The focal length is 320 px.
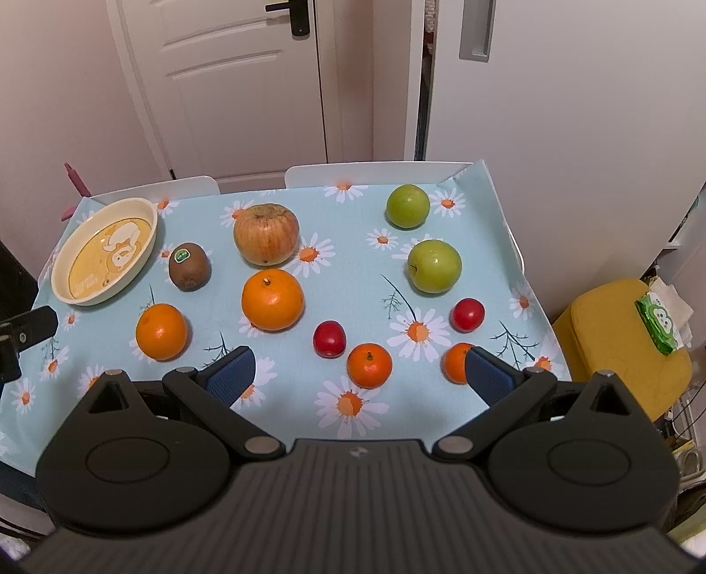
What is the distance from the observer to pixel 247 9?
33.95 inches

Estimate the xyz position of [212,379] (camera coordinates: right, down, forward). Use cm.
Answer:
(-4.7, 3.5, 9.7)

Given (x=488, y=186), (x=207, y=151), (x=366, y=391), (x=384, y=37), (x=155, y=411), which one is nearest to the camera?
(x=155, y=411)

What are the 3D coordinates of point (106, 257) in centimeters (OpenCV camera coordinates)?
(-37.7, -2.0, 39.0)

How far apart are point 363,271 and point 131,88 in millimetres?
1408

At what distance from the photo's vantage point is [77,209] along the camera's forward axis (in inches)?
16.01

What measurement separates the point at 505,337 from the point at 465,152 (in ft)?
1.101

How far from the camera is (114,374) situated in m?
0.074

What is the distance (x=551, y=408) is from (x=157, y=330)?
0.322m

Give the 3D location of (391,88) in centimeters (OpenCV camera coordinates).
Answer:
(7.1, -37.2, 59.4)

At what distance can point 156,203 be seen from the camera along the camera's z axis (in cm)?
46.3

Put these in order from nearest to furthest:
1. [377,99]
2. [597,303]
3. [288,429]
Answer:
1. [288,429]
2. [597,303]
3. [377,99]

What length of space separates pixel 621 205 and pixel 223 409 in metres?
0.868

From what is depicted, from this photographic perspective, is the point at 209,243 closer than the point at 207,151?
Yes

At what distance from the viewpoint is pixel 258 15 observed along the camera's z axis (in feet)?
2.914

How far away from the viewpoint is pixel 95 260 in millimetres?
387

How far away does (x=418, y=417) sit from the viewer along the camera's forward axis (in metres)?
0.265

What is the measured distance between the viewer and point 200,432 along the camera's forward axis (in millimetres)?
57

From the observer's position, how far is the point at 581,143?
47.6 centimetres

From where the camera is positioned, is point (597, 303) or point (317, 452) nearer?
point (317, 452)

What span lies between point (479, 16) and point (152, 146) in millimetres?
1482

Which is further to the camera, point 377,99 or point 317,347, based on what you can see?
point 377,99

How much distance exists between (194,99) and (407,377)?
1.376 meters
